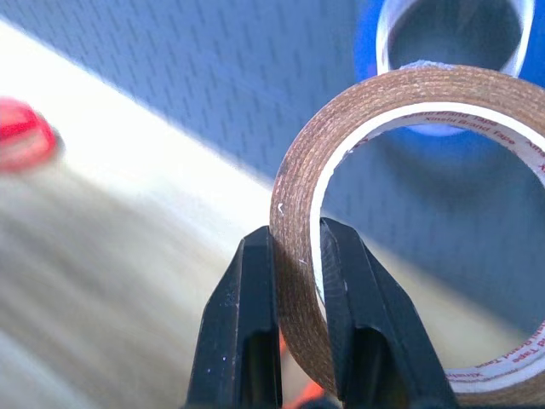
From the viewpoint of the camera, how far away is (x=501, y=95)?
0.096 m

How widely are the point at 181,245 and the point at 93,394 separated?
4.66 inches

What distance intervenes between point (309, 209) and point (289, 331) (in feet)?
0.107

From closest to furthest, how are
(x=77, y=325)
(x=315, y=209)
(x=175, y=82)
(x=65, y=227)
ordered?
(x=315, y=209)
(x=77, y=325)
(x=65, y=227)
(x=175, y=82)

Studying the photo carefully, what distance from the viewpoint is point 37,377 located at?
0.654ft

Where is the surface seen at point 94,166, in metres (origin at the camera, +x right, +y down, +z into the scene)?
(-0.163, -0.035, 0.312)

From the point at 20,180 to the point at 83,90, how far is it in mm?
127

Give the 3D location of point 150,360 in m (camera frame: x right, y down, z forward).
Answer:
(-0.078, 0.103, 0.220)

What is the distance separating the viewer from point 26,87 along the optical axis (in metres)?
0.355

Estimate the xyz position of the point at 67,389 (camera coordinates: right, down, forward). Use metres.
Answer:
(-0.120, 0.111, 0.199)

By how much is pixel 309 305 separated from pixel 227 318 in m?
0.030

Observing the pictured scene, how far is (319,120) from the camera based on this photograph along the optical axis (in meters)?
0.101

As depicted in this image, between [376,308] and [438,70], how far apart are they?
2.97 inches

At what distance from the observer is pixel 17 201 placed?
0.276 metres

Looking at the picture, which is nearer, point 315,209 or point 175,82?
point 315,209

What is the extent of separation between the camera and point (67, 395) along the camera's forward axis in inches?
7.77

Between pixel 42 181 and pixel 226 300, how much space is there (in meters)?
0.298

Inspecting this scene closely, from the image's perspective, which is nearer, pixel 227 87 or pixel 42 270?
pixel 42 270

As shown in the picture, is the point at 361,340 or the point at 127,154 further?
the point at 127,154

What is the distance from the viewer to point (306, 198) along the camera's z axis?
0.095 meters

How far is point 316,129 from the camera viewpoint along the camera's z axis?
0.100 metres

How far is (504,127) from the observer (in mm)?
95

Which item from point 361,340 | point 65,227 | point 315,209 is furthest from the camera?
point 65,227
